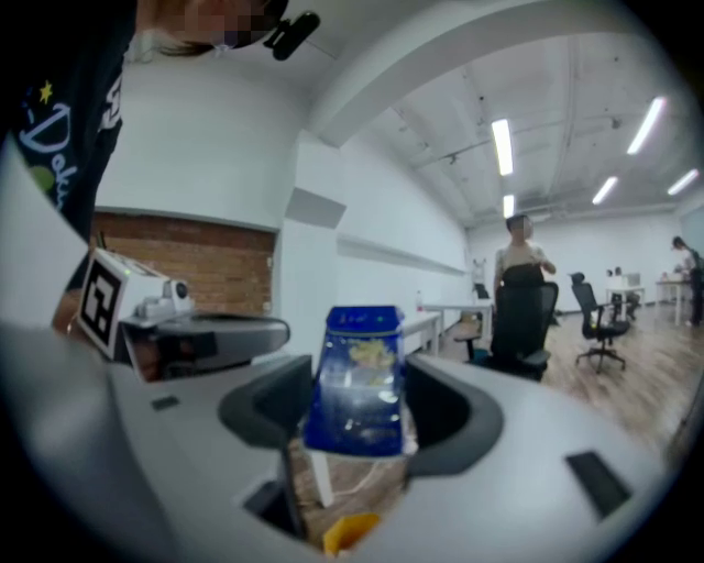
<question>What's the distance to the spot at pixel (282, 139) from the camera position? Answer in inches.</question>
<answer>roughly 40.2 inches</answer>
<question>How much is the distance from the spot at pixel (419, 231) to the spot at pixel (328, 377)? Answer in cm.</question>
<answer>roughly 261.9 centimetres</answer>
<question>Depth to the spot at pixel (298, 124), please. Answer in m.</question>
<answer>roughly 1.122 metres</answer>
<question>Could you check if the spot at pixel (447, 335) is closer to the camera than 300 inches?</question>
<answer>yes</answer>
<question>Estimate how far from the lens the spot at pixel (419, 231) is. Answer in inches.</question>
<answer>roughly 94.7 inches</answer>
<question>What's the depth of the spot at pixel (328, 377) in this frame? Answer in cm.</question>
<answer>roughly 9.9 centimetres</answer>
